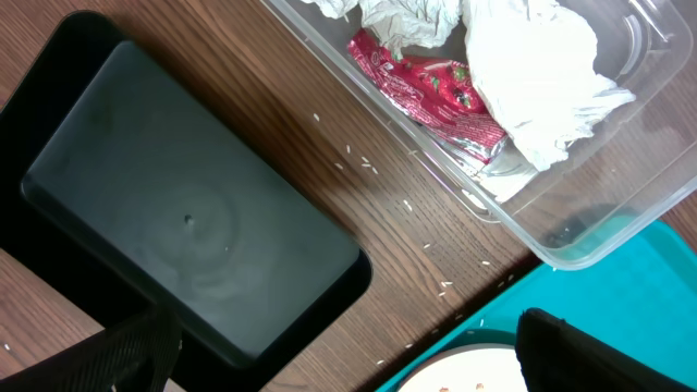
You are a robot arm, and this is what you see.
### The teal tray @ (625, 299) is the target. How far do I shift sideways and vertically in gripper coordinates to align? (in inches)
9.0 inches right / 5.2 inches down.

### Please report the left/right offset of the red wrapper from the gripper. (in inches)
2.0 inches right.

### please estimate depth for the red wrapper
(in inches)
~9.1 inches.

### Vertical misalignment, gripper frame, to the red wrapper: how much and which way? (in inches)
1.5 inches up.

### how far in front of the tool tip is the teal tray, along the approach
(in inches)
~6.0 inches.

